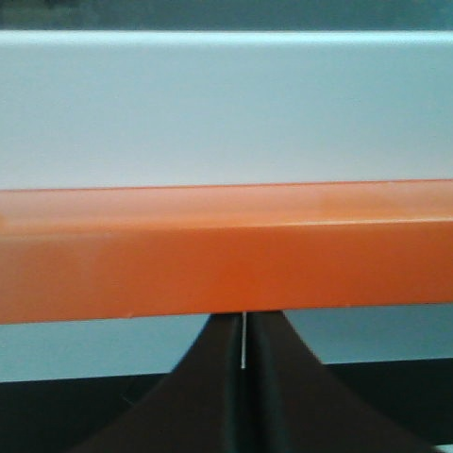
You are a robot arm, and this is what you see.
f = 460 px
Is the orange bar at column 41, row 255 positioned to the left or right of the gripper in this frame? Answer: Left
